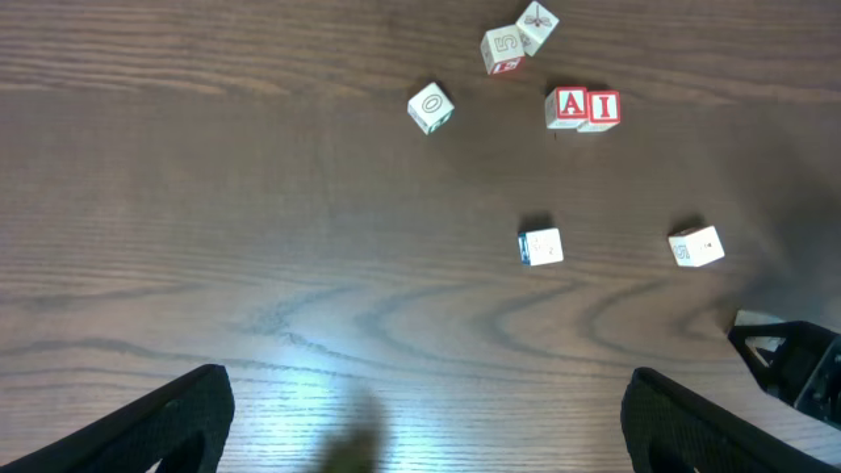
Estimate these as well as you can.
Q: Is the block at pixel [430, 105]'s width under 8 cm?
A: yep
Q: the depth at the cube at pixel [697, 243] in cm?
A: 39.3
